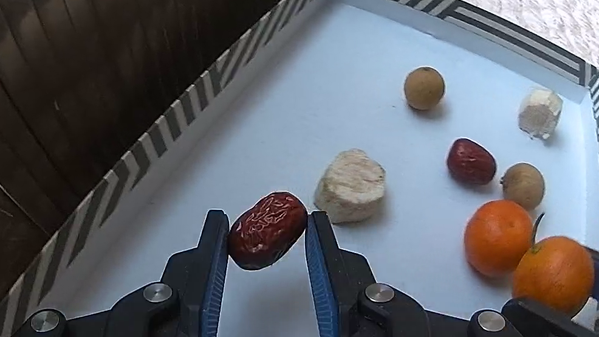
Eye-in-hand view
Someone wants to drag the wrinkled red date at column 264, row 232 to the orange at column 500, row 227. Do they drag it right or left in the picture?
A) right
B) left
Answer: A) right
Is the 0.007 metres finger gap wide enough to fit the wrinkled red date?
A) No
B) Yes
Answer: A) No
